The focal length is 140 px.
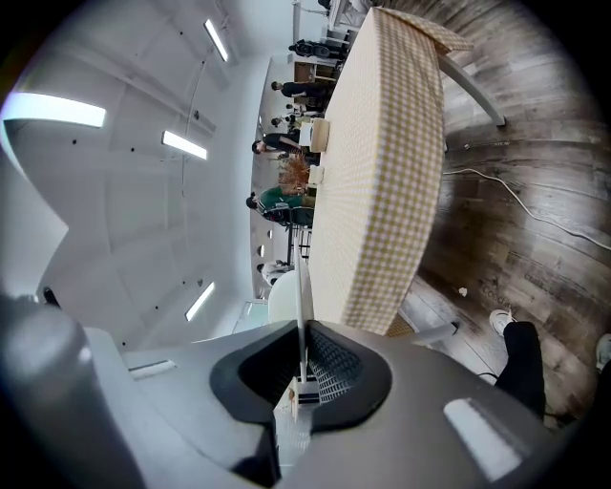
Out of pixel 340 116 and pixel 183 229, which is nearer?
pixel 340 116

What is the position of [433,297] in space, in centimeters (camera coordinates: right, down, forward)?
(81.5, 31.8, 71.3)

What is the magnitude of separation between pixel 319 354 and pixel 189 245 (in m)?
4.336

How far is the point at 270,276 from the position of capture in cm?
285.5

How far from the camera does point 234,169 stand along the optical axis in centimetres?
337.5

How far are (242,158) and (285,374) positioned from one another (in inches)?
174.16

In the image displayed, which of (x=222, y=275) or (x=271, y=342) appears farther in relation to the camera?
(x=222, y=275)

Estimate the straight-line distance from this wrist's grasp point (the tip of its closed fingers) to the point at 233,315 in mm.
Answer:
4530

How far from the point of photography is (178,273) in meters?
2.750

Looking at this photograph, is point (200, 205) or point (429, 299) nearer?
point (429, 299)

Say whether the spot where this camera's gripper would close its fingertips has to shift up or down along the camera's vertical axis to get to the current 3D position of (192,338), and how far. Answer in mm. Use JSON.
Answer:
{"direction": "down", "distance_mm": 2177}

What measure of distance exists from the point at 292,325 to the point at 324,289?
503 millimetres

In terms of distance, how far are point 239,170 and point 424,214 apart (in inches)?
167.65

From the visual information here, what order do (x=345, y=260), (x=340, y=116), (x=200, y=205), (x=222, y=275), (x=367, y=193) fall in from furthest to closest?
(x=222, y=275) → (x=200, y=205) → (x=340, y=116) → (x=345, y=260) → (x=367, y=193)

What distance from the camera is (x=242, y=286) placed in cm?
436.0

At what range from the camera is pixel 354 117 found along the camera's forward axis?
316 mm

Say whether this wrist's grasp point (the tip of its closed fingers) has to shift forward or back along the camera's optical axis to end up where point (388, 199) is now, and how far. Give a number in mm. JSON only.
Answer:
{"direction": "forward", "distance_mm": 145}

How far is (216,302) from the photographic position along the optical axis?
3.799 m

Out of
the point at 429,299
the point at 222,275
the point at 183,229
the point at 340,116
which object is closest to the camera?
the point at 340,116

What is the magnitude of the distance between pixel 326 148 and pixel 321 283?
0.720 m

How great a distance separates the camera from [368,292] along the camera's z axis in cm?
31.6

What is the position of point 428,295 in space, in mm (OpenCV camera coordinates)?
(808, 317, 759)

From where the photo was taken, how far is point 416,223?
0.856 ft

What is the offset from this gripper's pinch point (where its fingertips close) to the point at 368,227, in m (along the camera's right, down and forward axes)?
(0.130, -0.093, 0.165)

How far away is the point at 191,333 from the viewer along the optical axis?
2.672 metres

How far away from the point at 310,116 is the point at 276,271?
3827 mm

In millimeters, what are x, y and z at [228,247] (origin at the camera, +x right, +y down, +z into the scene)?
(-2288, 6, 3963)
